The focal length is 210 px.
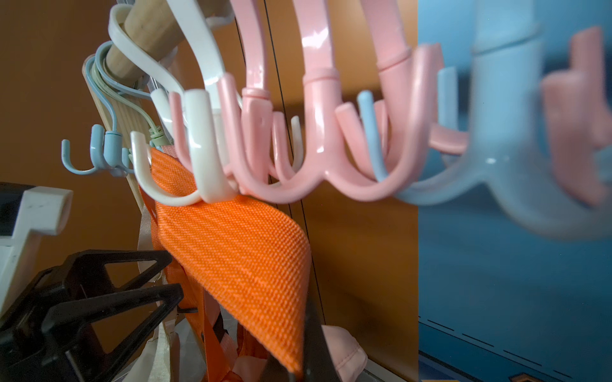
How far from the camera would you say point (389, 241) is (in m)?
0.330

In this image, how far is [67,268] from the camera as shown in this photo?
19.0 centimetres

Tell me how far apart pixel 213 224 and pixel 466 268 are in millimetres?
326

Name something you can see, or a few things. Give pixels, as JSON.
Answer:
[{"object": "white hook", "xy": [207, 179]}]

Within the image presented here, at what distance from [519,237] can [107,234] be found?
0.771 metres

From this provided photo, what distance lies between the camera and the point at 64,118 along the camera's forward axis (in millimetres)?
456

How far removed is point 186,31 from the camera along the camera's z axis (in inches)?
4.03

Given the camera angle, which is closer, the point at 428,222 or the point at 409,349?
the point at 428,222

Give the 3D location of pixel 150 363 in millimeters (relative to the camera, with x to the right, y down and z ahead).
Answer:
(-218, 244, 315)

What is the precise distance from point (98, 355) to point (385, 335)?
43.0cm

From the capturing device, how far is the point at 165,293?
0.181 m

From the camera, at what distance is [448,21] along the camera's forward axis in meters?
0.206

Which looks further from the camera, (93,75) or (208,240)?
(93,75)

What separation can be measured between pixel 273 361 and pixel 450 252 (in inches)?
12.01

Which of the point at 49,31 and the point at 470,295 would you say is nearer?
the point at 470,295

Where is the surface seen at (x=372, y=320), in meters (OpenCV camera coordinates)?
(0.143, 0.244, 0.418)

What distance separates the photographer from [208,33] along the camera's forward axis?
103mm

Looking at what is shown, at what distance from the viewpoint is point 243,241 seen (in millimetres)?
81
